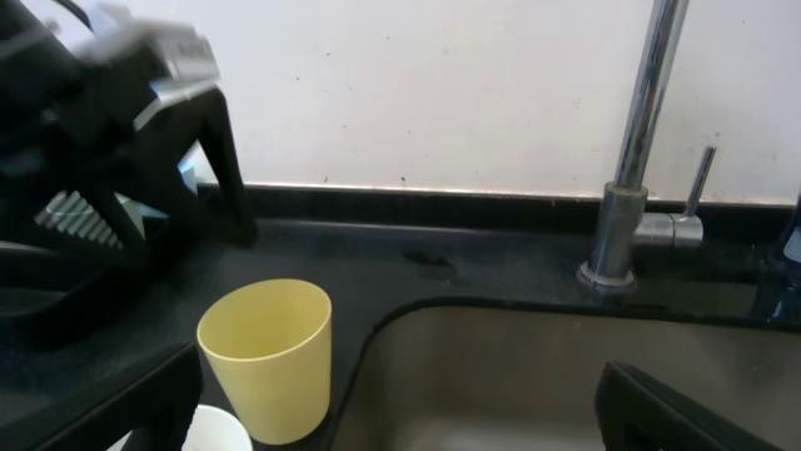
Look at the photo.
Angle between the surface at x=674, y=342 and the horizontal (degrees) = 58
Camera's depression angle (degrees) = 28
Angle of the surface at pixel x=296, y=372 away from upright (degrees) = 1
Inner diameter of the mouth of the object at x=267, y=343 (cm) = 7.0
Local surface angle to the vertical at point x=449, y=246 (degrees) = 90
